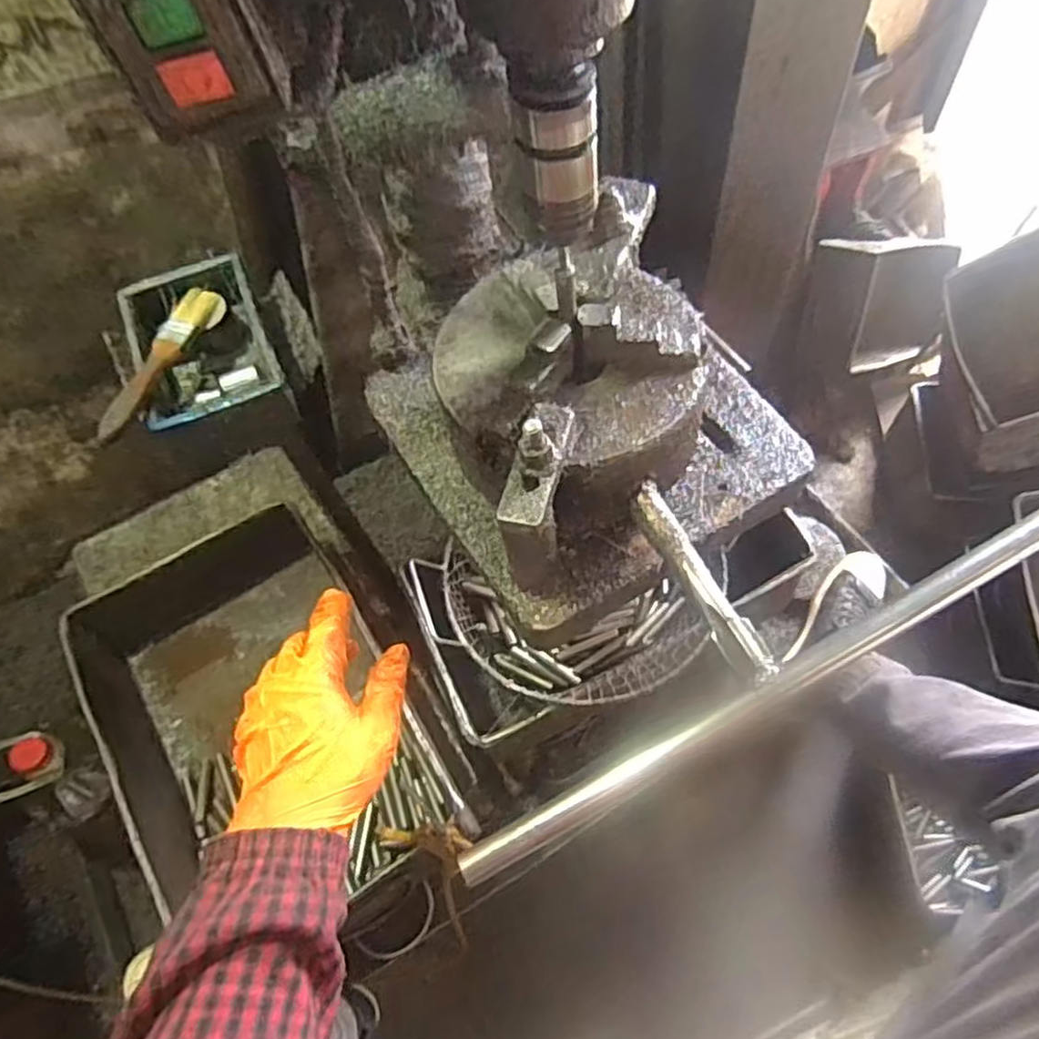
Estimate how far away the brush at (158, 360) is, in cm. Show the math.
Edges: (221, 295), (95, 436)
Physical size across the view ≈ 13.8 cm
Apparent size = √((221 − 95)² + (436 − 295)²) = 189 px
Focal length ≈ 720 px
Depth = focal length × physical size / apparent size = 720 × 13.8 / 189 = 52.6 cm
